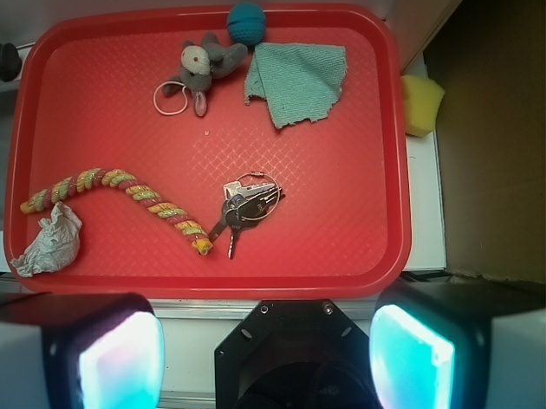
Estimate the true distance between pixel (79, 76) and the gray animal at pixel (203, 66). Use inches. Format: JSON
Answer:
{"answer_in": 6.1}
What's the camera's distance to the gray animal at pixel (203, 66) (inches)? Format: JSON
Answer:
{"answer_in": 10.4}
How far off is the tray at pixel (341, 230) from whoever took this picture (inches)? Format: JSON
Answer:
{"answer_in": 11.3}
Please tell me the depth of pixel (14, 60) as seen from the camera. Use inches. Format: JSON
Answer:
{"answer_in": 11.4}
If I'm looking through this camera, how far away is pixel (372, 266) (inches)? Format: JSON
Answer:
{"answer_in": 11.2}
